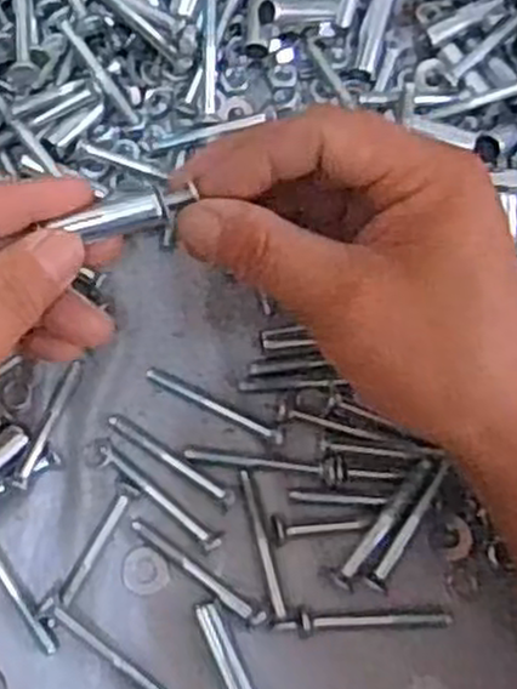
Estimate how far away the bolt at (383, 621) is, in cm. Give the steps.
Endpoints: (296, 623), (451, 619)
True size ≈ 5.5 cm
Size in pixels = √((451 - 296)² + (623 - 619)²) = 155 px
Focal length ≈ 920 px
Depth = focal length · true size / size in pixels = 920 · 5.5 / 155 = 32.6 cm
